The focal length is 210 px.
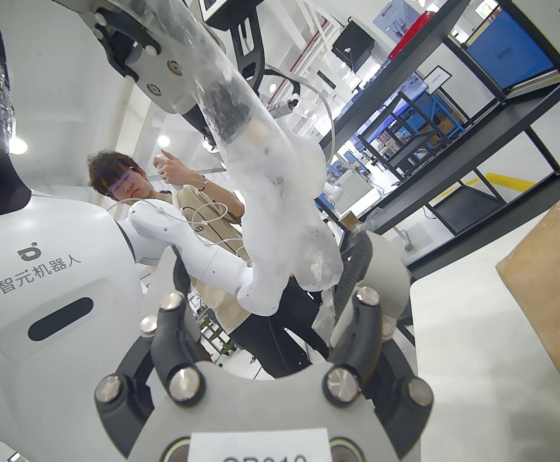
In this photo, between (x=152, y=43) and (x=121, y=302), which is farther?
(x=121, y=302)

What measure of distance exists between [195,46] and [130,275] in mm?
308

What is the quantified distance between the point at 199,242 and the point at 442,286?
0.564 m

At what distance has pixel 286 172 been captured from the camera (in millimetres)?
222

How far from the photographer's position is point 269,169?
0.709ft

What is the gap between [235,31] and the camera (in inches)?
7.68

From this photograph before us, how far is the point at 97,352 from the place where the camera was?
0.258m

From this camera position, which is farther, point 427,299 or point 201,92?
point 427,299

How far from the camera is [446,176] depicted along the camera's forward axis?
58.2 centimetres

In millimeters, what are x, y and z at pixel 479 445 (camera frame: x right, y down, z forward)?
(251, 257, 223)

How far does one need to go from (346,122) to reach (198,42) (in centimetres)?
59.3

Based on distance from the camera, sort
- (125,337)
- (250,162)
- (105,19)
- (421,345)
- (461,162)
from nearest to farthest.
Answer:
(105,19) < (250,162) < (125,337) < (421,345) < (461,162)

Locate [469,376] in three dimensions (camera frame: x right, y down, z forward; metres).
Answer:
(0.294, 0.215, 0.296)

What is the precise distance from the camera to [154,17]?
0.113m

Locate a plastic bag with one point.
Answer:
(280, 205)

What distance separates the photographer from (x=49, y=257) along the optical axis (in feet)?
0.747

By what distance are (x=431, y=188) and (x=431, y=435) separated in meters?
0.575

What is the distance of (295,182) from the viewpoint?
23.3 cm
